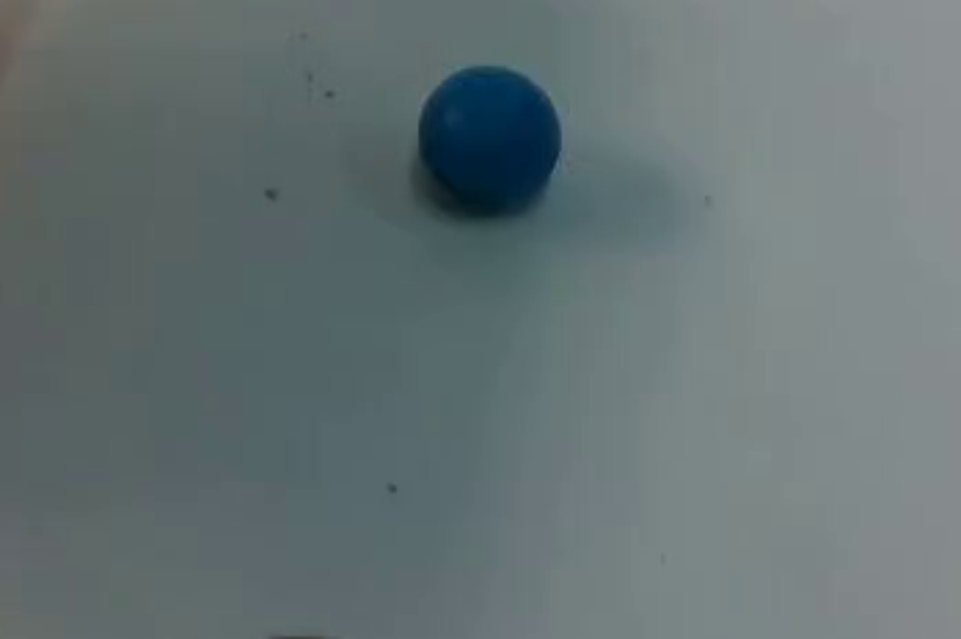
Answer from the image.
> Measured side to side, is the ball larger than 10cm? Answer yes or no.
no
